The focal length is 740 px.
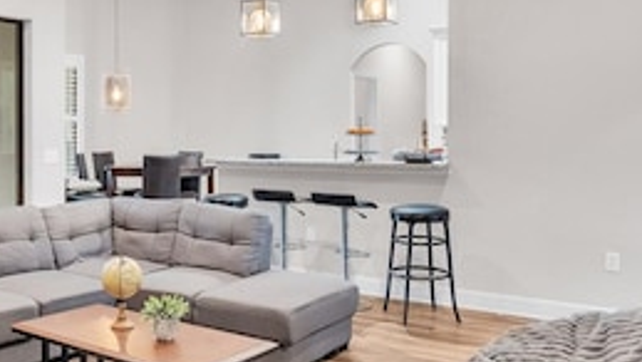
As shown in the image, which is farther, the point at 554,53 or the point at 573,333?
the point at 554,53

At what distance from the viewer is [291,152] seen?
9413 mm

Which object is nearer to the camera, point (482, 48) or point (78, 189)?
point (482, 48)

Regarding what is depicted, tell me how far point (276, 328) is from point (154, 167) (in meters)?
3.88

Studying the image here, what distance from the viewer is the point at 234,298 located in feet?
13.4

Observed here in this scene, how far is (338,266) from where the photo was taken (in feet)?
20.8

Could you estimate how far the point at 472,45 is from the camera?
18.4ft

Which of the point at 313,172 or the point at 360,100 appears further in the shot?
the point at 360,100

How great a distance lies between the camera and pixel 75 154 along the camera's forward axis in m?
9.42

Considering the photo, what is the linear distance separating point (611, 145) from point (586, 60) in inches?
22.7

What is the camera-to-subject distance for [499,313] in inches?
220

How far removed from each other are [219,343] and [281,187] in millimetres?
3131

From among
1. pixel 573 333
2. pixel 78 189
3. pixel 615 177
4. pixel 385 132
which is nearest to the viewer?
pixel 573 333

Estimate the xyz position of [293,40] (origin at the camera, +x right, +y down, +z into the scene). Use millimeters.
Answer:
(-377, -1762, 9309)

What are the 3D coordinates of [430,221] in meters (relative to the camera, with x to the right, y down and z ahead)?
(0.72, 0.27, 5.38)

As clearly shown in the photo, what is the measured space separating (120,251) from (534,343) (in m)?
3.06

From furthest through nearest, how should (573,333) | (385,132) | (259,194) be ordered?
(385,132)
(259,194)
(573,333)

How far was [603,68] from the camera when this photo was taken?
5.23m

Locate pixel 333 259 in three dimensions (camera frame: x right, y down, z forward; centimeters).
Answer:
(7, 65, 637)

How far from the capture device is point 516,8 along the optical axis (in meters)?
5.46

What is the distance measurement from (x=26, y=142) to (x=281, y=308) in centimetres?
346

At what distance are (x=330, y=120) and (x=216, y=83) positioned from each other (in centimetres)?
181

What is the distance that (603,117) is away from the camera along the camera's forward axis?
526 cm
